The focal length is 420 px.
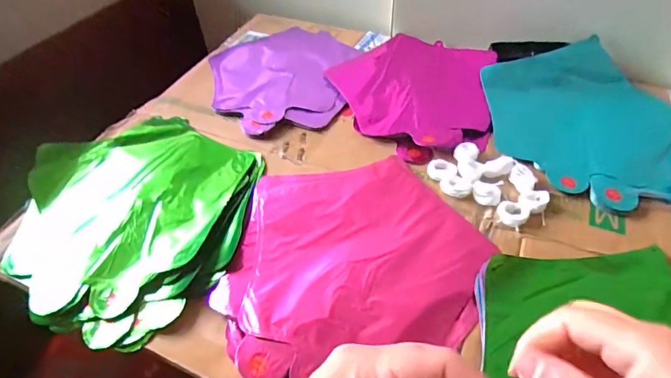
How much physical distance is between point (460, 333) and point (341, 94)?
1.188ft

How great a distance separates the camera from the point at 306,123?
55.7 cm

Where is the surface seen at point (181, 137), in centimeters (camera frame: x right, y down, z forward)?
(-19.5, -6.5, 53.7)

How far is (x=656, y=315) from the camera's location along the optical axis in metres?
0.35

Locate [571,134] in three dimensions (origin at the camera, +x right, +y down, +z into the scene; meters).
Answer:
(0.281, -0.064, 0.503)

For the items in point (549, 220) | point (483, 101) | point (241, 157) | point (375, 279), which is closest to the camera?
point (375, 279)

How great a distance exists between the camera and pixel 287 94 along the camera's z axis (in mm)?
601

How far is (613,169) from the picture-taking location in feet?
1.53

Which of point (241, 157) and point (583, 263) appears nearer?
point (583, 263)

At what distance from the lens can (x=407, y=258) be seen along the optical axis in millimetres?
406

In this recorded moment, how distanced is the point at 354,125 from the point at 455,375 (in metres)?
0.43

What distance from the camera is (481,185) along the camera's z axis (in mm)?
454

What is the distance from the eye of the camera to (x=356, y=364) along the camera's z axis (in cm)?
16.2

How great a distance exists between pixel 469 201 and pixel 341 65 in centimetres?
31.3

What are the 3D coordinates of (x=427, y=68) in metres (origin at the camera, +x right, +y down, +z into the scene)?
(0.135, -0.176, 0.617)

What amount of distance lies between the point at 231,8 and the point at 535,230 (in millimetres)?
875

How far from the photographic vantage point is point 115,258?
0.42 m

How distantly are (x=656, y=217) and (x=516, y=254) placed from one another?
6.30 inches

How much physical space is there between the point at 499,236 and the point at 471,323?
0.334 ft

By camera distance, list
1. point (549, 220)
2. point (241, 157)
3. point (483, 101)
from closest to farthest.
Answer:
1. point (549, 220)
2. point (241, 157)
3. point (483, 101)

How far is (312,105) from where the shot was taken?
58.3 cm

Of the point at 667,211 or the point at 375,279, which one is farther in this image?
the point at 667,211

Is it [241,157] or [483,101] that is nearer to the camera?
[241,157]
